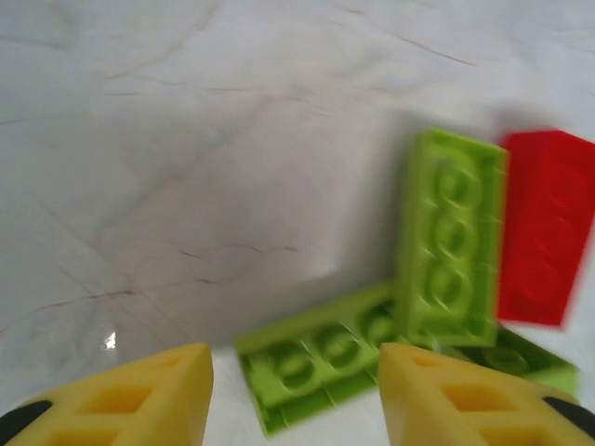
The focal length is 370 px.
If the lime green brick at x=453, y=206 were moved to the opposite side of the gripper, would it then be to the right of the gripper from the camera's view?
no
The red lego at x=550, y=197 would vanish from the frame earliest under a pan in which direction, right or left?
left
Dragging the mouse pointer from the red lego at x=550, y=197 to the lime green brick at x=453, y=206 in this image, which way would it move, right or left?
left
